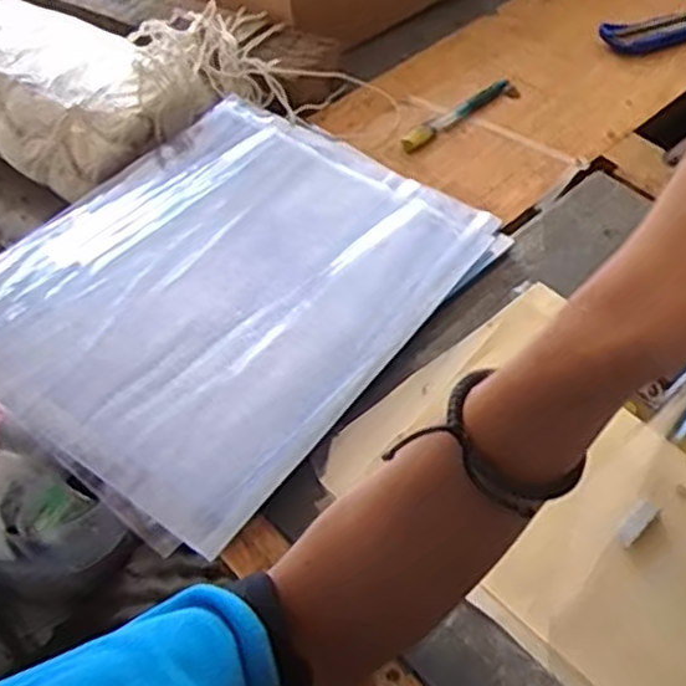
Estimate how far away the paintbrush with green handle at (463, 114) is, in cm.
72.6
